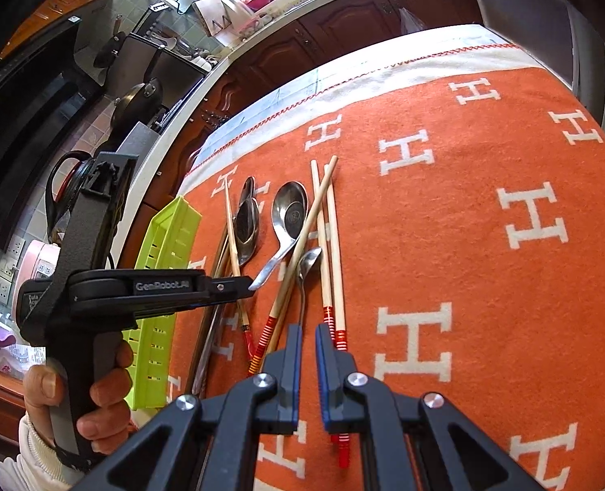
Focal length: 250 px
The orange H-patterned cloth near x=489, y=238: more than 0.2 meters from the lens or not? No.
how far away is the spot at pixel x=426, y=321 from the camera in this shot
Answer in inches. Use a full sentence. Looking through the camera, the spot at pixel x=426, y=321 is about 4.9 inches away.
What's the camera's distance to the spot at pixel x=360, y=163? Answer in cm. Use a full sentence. The spot at pixel x=360, y=163 lies at roughly 20.9 centimeters from the camera.
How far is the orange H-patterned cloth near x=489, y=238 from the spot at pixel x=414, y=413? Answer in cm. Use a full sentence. Measured in 3D, the distance from the orange H-patterned cloth near x=489, y=238 to the spot at pixel x=414, y=413 is 11.4 centimeters.
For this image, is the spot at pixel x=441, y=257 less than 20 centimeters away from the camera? Yes.
